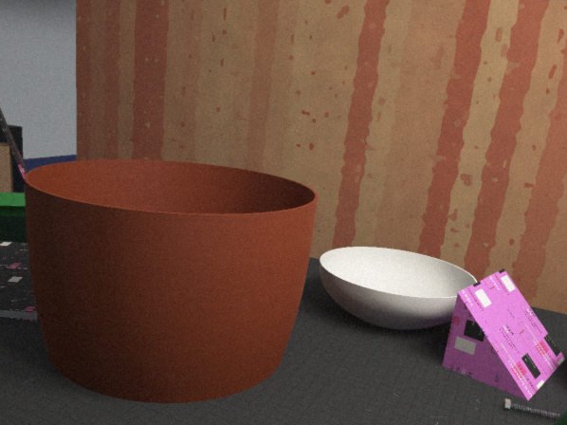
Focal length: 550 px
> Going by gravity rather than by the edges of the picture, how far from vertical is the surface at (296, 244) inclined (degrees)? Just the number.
1
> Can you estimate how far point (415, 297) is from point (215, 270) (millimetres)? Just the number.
226
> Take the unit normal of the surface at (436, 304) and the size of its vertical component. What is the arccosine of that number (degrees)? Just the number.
84
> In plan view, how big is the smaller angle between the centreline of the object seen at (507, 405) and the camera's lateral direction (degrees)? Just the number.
17
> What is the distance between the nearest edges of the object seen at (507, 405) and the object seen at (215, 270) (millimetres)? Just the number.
171
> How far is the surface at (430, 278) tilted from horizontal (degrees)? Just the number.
61
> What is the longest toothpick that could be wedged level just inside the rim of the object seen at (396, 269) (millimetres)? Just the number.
158
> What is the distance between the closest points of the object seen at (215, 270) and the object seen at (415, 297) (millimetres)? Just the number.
54
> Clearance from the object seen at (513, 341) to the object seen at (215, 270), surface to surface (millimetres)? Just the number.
129
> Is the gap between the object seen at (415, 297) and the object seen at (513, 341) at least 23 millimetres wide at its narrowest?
no
